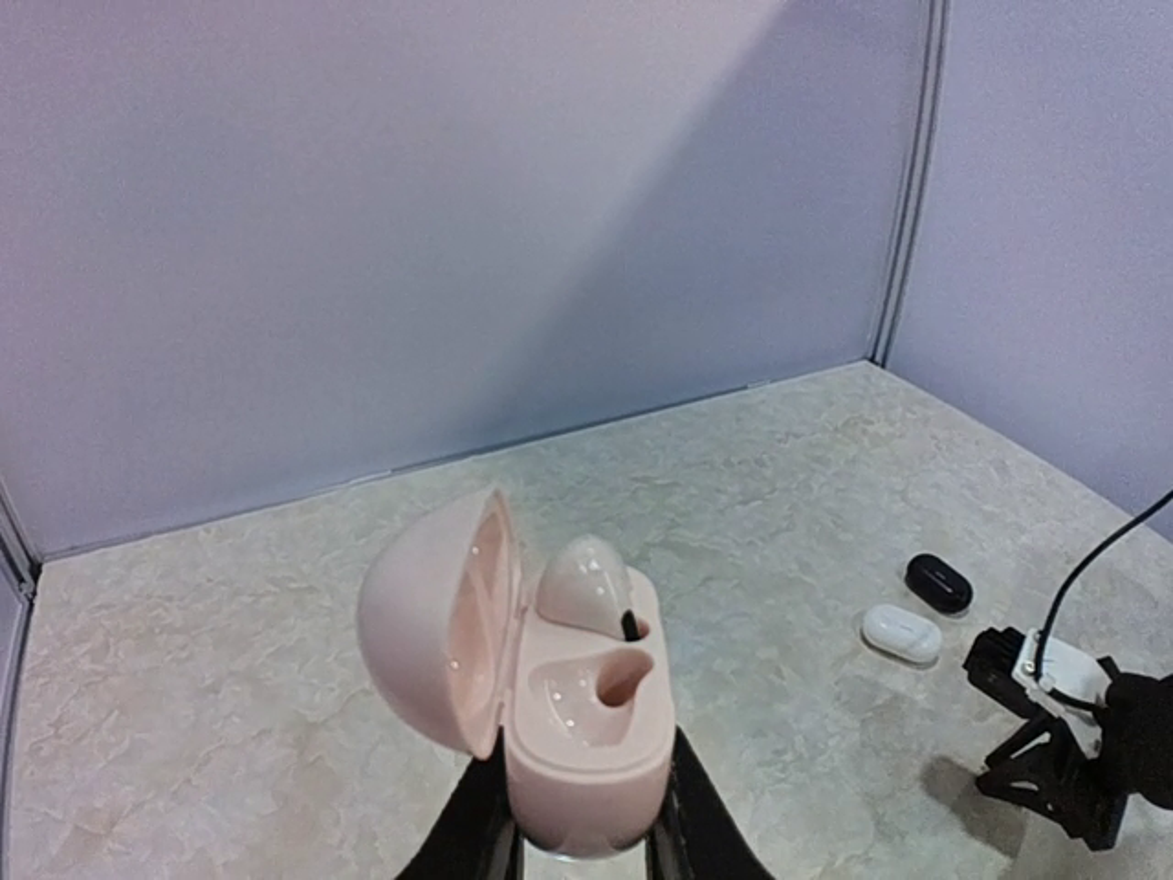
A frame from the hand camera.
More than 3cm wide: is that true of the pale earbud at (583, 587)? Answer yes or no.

No

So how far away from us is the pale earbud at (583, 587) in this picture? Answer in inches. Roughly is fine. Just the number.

3

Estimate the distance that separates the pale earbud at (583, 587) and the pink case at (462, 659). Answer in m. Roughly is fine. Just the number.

0.02

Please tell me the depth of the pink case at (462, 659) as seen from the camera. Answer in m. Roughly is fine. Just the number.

0.07

